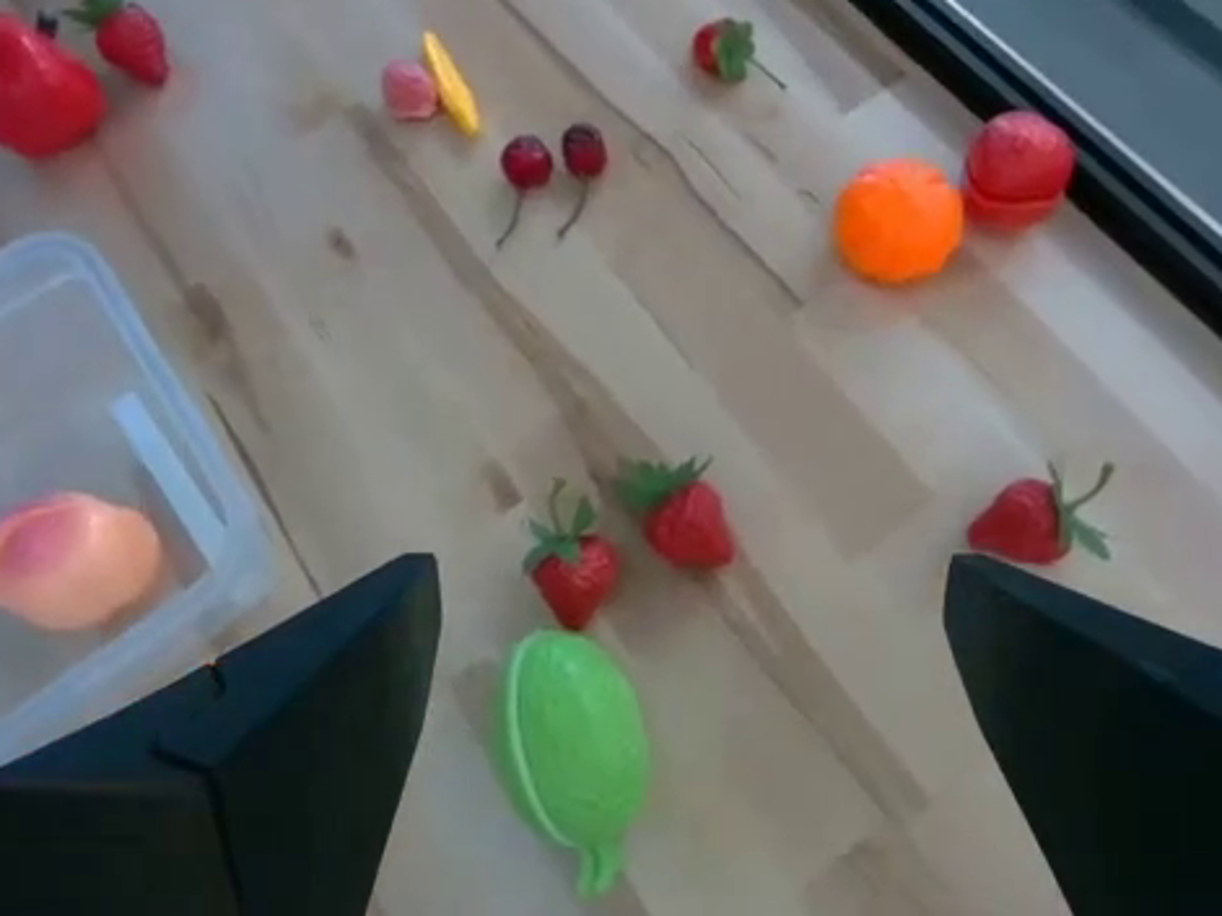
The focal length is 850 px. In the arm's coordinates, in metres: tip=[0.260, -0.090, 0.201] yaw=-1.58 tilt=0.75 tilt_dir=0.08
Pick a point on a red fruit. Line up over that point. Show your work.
Red fruit: at (27, 89)
Going straight down, the gripper lands at: (715, 715)
Error right in the image: about -0.303 m
Error up in the image: about 0.270 m
Image right, in the arm's axes = (cos(yaw), sin(yaw)) = (cos(-1.58), sin(-1.58)) = (-0.009, -1.000)
Image up, in the arm's axes = (-sin(yaw), cos(yaw)) = (1.000, -0.009)
Move = error right * image right + error up * image up = -0.303 * (-0.009, -1.000) + 0.270 * (1.000, -0.009) = (0.273, 0.301) m
Target = tip + move = (0.260, -0.090) + (0.273, 0.301) = (0.533, 0.211) m
Distance to move = sqrt(0.273^2 + 0.301^2) = 0.406 m
Lined up before moving (within 0.02 m)? 0.406 >= 0.02, so no
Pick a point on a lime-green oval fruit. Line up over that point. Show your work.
Lime-green oval fruit: at (574, 751)
Going straight down, the gripper lands at: (715, 715)
Error right in the image: about -0.045 m
Error up in the image: about -0.014 m
Image right, in the arm's axes = (cos(yaw), sin(yaw)) = (cos(-1.58), sin(-1.58)) = (-0.009, -1.000)
Image up, in the arm's axes = (-sin(yaw), cos(yaw)) = (1.000, -0.009)
Move = error right * image right + error up * image up = -0.045 * (-0.009, -1.000) + (-0.014) * (1.000, -0.009) = (-0.014, 0.045) m
Target = tip + move = (0.260, -0.090) + (-0.014, 0.045) = (0.246, -0.045) m
Distance to move = sqrt((-0.014)^2 + 0.045^2) = 0.047 m
Lined up before moving (within 0.02 m)? 0.047 >= 0.02, so no
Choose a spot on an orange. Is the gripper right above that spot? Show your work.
Orange: at (896, 227)
Going straight down, the gripper lands at: (715, 715)
Error right in the image: about 0.078 m
Error up in the image: about 0.183 m
Image right, in the arm's axes = (cos(yaw), sin(yaw)) = (cos(-1.58), sin(-1.58)) = (-0.009, -1.000)
Image up, in the arm's axes = (-sin(yaw), cos(yaw)) = (1.000, -0.009)
Move = error right * image right + error up * image up = 0.078 * (-0.009, -1.000) + 0.183 * (1.000, -0.009) = (0.182, -0.080) m
Target = tip + move = (0.260, -0.090) + (0.182, -0.080) = (0.442, -0.170) m
Distance to move = sqrt(0.182^2 + (-0.080)^2) = 0.199 m
Lined up (within 0.02 m)? 0.199 >= 0.02, so no
